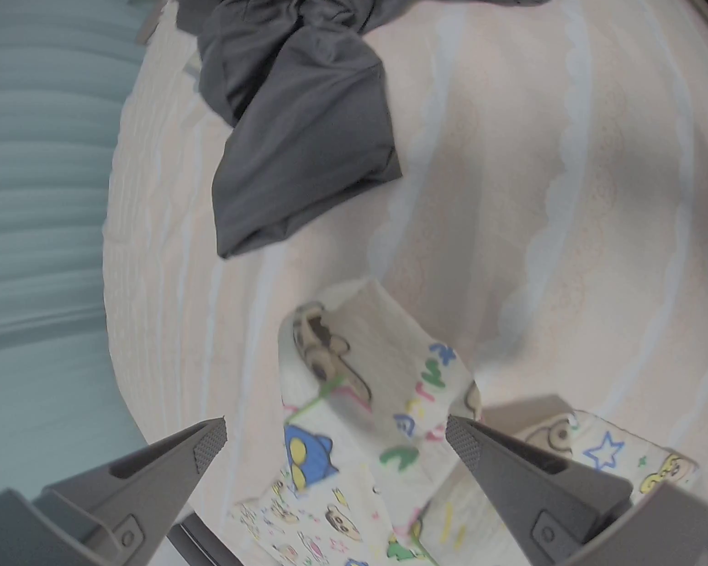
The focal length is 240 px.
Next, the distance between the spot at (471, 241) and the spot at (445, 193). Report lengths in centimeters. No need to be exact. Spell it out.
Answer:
Three centimetres.
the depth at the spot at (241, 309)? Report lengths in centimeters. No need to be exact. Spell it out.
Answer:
Nineteen centimetres.
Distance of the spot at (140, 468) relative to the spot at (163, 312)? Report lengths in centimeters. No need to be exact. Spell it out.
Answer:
Thirty-five centimetres.
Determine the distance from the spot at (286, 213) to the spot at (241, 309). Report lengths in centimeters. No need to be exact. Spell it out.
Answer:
Eleven centimetres.
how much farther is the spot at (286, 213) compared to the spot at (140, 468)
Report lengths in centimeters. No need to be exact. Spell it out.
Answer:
Ten centimetres.
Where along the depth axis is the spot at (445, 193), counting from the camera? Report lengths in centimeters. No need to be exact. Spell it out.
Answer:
Eleven centimetres.
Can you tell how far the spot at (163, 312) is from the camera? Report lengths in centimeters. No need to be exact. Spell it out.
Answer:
Twenty-nine centimetres.
